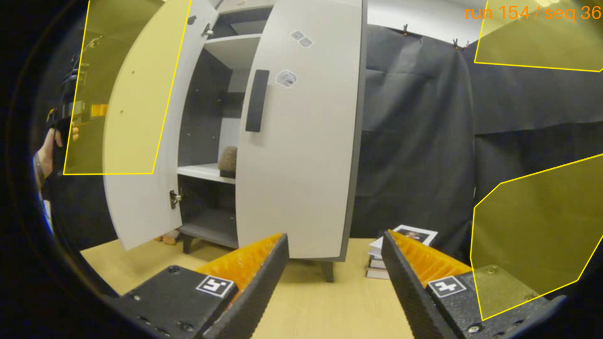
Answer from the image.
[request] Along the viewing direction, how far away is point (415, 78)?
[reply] About 0.856 metres.
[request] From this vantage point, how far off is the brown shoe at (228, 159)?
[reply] About 0.462 metres.
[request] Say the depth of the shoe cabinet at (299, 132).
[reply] About 0.437 metres.
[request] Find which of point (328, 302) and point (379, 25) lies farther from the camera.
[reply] Point (379, 25).
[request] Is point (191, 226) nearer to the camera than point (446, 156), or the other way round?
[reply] Point (191, 226).
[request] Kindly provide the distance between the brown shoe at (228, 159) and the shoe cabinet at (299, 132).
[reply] About 0.185 metres.
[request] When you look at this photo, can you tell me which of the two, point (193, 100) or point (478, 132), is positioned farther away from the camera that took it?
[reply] Point (478, 132).
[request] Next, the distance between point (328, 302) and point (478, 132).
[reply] About 1.151 metres.
